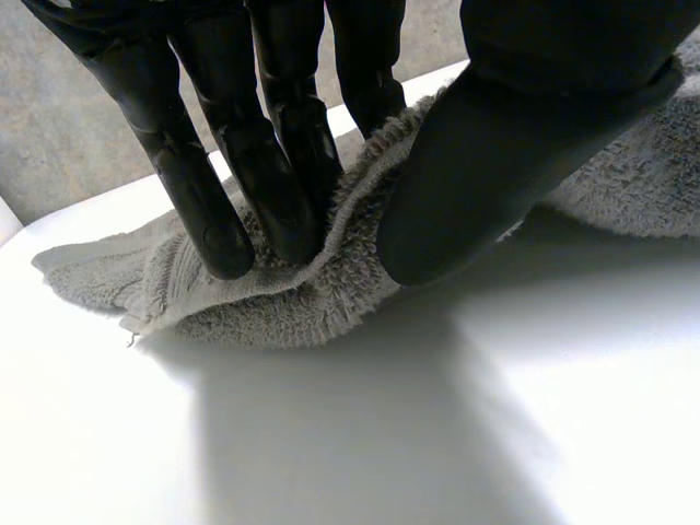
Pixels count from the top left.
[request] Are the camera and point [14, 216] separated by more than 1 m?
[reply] nope
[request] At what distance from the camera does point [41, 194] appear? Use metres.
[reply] approximately 0.610 m
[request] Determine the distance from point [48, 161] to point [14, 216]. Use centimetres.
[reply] approximately 9.1 cm
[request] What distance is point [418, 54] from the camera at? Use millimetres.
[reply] approximately 671 mm
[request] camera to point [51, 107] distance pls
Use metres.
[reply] approximately 0.571 m
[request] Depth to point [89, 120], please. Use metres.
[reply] approximately 0.588 m
